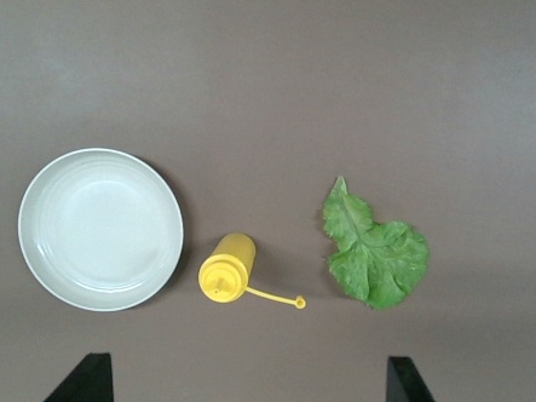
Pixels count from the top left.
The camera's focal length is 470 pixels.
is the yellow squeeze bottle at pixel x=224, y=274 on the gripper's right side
no
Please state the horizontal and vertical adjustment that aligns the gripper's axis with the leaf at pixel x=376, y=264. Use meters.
right by 0.126 m, down by 0.069 m
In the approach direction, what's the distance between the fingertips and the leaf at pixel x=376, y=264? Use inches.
15.7 in
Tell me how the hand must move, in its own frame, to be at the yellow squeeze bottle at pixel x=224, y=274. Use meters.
left by 0.043 m, down by 0.042 m, forward by 0.266 m
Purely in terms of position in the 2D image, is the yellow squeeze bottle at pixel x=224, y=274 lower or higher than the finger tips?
higher
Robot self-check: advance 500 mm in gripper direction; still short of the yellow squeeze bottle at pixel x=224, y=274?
no
